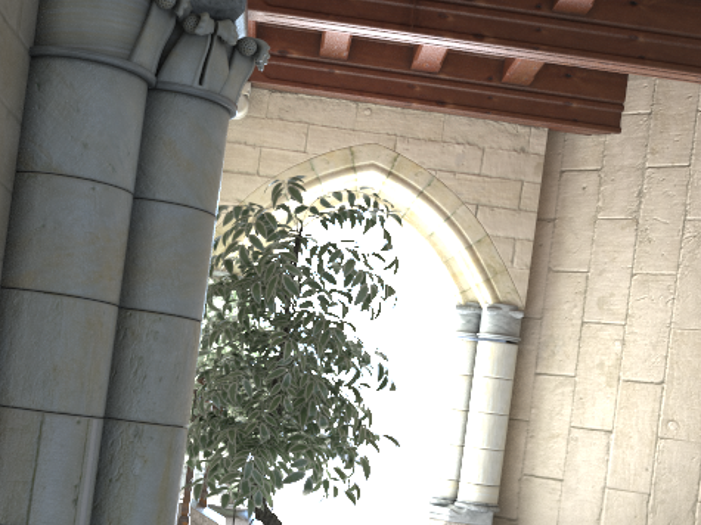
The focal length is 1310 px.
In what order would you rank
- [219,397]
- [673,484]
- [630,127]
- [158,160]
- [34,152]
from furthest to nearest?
[630,127], [673,484], [219,397], [158,160], [34,152]

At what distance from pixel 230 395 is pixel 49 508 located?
4.40ft

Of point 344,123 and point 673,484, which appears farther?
point 344,123

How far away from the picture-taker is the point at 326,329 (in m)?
3.87

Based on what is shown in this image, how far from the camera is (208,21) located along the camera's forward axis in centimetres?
275

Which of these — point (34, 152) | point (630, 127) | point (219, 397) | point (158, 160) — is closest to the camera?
point (34, 152)

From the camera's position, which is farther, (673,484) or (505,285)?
(505,285)

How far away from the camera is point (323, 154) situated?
28.1ft

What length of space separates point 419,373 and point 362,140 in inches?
96.0

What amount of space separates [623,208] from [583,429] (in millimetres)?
1426

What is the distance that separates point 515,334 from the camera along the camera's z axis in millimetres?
8506

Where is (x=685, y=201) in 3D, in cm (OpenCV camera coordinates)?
(205, -37, 815)

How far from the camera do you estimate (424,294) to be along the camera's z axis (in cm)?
1038

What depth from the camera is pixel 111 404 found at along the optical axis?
2700 millimetres

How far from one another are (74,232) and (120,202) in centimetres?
12

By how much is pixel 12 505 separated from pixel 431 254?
6.35 metres

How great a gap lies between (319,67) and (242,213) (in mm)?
4480

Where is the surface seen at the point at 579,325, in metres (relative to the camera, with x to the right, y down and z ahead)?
(1.47, 0.41, 8.48)

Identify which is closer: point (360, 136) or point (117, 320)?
point (117, 320)

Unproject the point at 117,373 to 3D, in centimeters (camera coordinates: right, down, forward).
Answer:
(-49, 23, 271)

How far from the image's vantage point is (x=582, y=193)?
8.66 meters

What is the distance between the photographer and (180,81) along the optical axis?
277cm

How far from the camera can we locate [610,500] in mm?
8089
